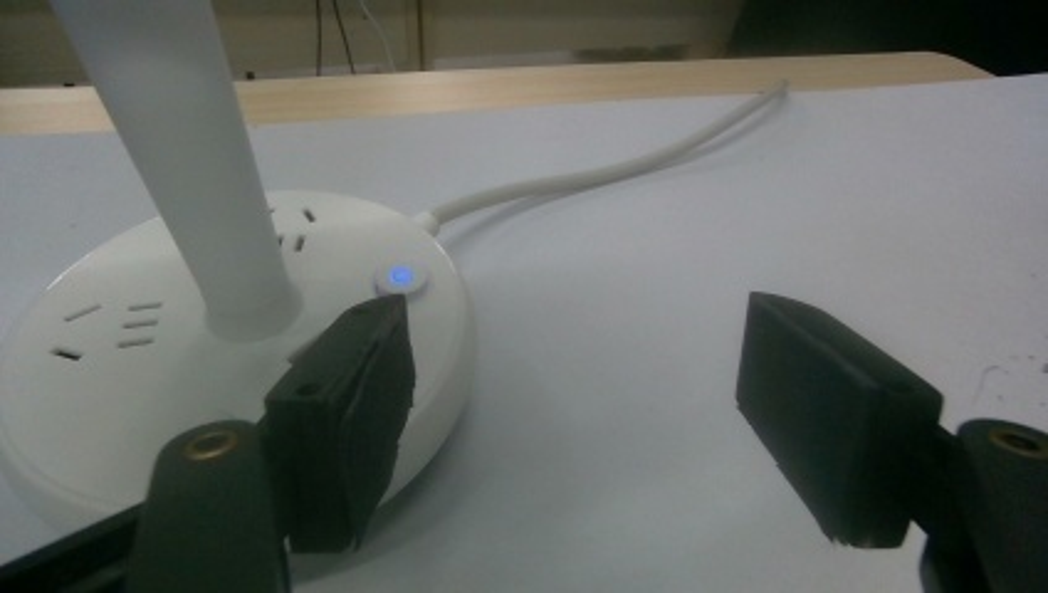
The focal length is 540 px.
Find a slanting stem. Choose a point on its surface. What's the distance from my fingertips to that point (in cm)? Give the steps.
Where the fingertips would meet: at (573, 327), depth ~ 11.2 cm
Slanting stem: at (186, 149), depth ~ 10.1 cm
Ahead = object depth - fingertip depth = 10.1 - 11.2 = -1.1 cm
Right of the fingertips ~ -7.4 cm
Down from the fingertips ~ -3.4 cm
Total distance = sqrt(ahead**2 + right**2 + down**2) = sqrt((-1.1)**2 + (-7.4)**2 + (-3.4)**2) = 8.2 cm
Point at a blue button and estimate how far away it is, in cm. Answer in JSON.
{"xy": [399, 273], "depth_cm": 15.6}
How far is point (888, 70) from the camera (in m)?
0.44
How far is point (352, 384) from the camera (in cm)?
6.9
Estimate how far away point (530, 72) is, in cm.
38.2
